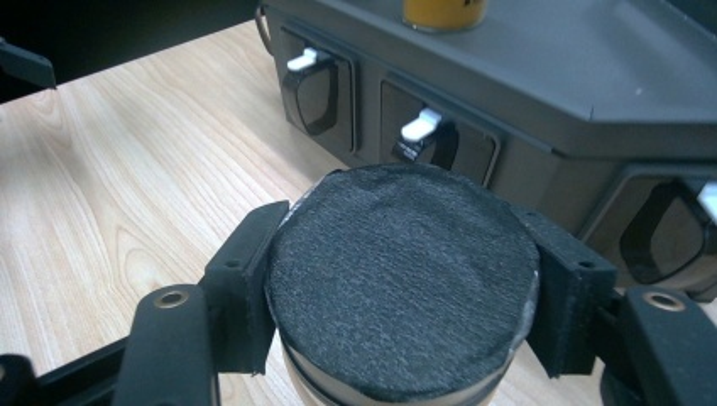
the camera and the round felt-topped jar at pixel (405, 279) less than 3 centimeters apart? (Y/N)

N

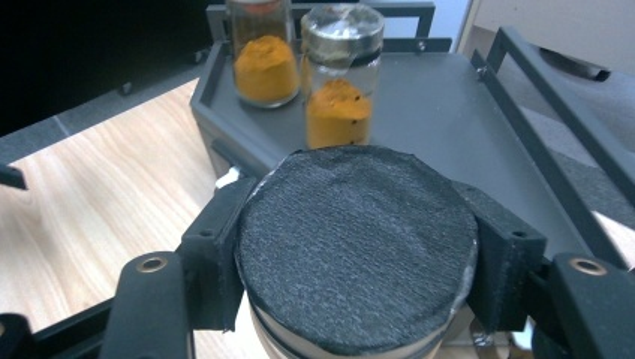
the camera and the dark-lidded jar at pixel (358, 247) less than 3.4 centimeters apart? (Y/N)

N

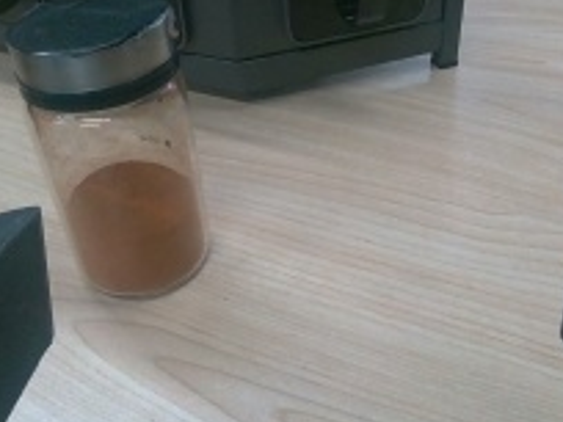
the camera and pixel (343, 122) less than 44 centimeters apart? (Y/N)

Y

